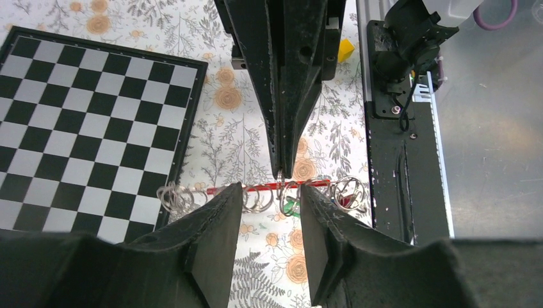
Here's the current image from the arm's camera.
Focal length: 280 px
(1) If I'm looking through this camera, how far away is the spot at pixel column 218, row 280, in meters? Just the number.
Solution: 0.093
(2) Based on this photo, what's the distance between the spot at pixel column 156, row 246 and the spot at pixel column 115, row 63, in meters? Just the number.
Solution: 0.464
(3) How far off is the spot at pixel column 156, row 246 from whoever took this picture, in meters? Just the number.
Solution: 0.067
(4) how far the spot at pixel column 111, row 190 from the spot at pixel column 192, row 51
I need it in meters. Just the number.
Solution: 0.265
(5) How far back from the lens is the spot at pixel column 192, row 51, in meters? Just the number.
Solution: 0.478
